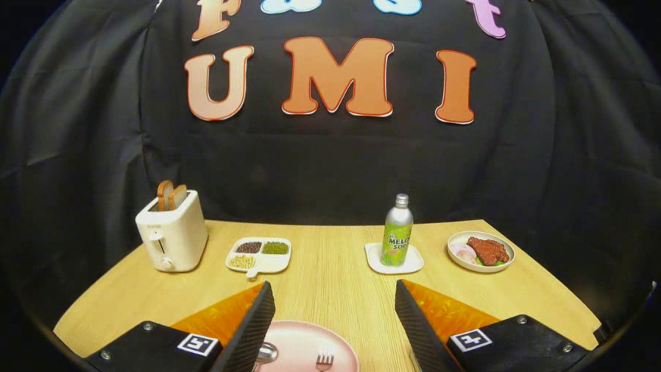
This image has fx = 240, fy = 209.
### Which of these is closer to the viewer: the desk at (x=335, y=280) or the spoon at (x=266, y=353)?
The spoon

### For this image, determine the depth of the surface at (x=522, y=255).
479 millimeters

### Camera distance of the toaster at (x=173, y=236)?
420 millimeters

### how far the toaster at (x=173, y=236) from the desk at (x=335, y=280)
359 millimeters

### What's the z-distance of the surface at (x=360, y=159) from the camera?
749 millimeters

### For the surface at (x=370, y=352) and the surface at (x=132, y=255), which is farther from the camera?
The surface at (x=132, y=255)

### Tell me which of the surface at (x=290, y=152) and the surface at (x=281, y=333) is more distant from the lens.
The surface at (x=290, y=152)

